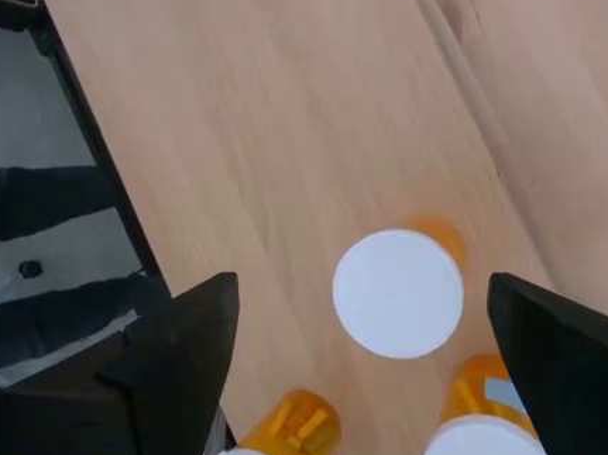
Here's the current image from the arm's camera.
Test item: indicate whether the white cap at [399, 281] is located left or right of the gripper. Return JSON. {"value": "right"}
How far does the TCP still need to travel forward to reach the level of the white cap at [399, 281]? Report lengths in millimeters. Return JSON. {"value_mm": 41}
